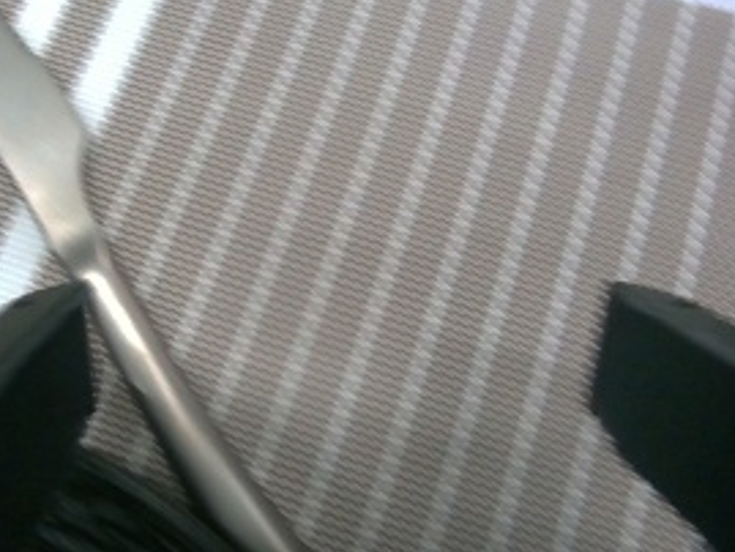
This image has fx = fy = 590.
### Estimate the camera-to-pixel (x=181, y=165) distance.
approx. 0.135 meters

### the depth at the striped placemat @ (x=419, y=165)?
approx. 0.142 meters

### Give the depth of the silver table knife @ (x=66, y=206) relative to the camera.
approx. 0.129 meters

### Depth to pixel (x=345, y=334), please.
approx. 0.131 meters

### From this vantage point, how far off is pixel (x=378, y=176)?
approx. 0.140 meters

